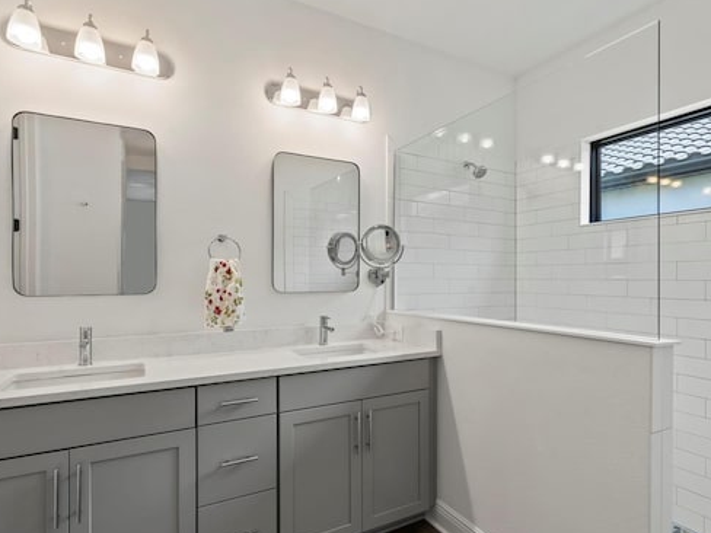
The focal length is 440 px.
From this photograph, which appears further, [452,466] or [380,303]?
[380,303]

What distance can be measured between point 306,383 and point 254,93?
1.48m

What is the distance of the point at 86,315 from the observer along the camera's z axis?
1956mm

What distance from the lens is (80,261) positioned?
1.94 m

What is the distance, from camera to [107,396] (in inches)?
59.2

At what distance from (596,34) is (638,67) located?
106cm

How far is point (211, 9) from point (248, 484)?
2152 millimetres

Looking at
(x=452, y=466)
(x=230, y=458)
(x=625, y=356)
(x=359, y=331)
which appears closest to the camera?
(x=625, y=356)

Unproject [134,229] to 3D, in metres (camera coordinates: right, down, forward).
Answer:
(-0.96, -0.16, 2.02)

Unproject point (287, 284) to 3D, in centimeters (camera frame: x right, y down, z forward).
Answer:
(-35, 10, 233)

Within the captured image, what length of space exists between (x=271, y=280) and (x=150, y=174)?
0.72 m

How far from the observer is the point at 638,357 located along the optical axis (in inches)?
47.4

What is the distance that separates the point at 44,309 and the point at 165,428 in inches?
30.9

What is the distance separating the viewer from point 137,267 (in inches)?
79.7

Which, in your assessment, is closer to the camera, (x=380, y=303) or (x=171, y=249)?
(x=171, y=249)

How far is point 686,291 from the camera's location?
1946mm

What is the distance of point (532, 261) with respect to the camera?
223cm

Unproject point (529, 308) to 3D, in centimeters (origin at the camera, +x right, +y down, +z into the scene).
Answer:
(88, 21, 212)

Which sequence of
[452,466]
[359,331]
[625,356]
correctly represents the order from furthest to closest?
[359,331] > [452,466] > [625,356]

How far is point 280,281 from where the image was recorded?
2.31 meters

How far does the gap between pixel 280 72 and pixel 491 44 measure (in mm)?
1342

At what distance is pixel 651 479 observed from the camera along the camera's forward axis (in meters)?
1.17

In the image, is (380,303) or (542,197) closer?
(542,197)
